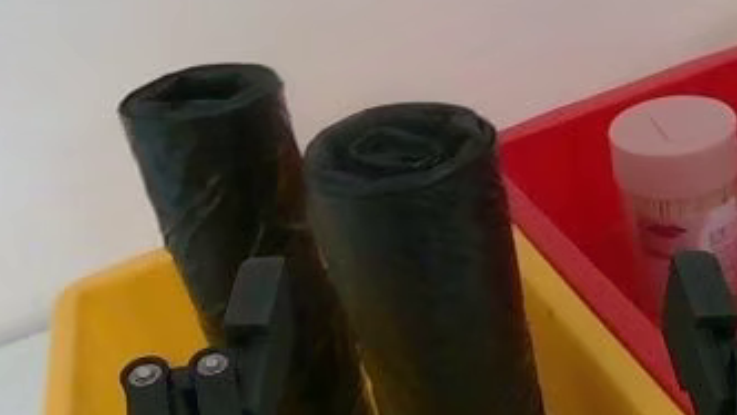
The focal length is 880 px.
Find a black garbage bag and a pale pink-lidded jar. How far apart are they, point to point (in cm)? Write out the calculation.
Black garbage bag: at (407, 211), depth ≈ 18.5 cm
Pale pink-lidded jar: at (673, 140), depth ≈ 34.4 cm
Difference in the image plane ≈ 10.0 cm
Depth difference = 34.4 − 18.5 = 15.9 cm
Distance = √(difference in the image plane² + depth difference²) = √(10.0² + 15.9²) = 18.8 cm
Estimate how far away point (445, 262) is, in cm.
19.3
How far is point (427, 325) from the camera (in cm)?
20.0
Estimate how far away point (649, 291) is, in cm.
37.2
